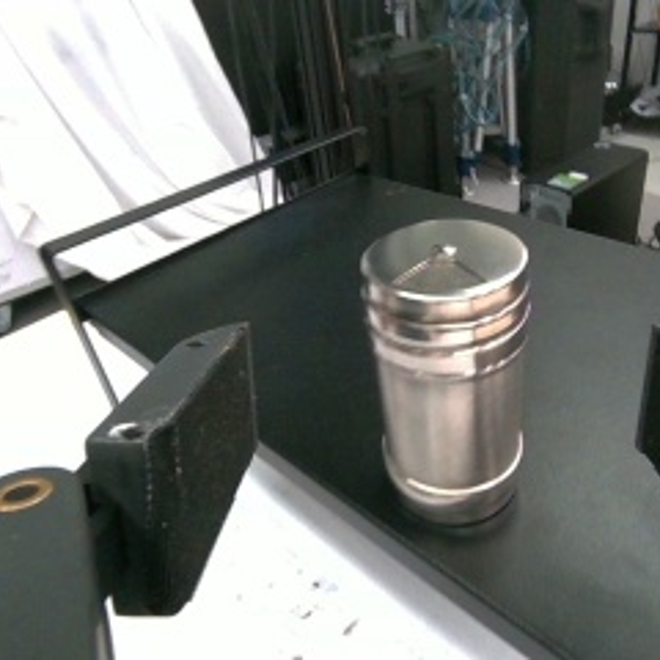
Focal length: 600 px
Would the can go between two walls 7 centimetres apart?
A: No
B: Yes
B: Yes
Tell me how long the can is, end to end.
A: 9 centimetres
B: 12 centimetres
A: 9 centimetres
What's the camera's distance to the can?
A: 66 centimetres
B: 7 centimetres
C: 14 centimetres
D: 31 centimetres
C: 14 centimetres
